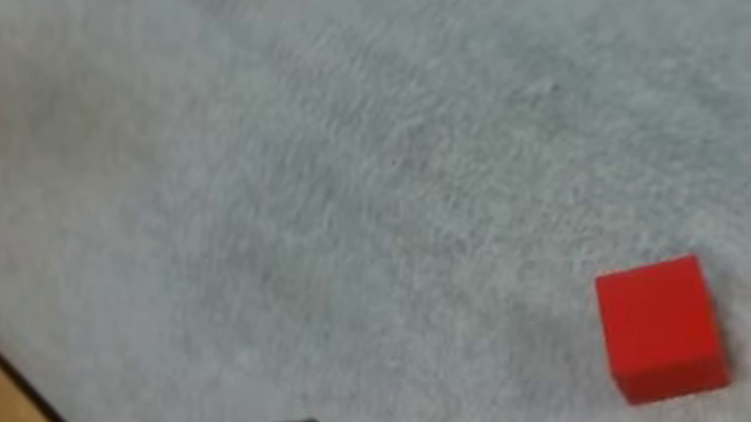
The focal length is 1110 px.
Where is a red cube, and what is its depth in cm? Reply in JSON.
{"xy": [662, 333], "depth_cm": 38.6}
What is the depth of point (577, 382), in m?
0.427
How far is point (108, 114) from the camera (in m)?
0.548
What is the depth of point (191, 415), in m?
0.469
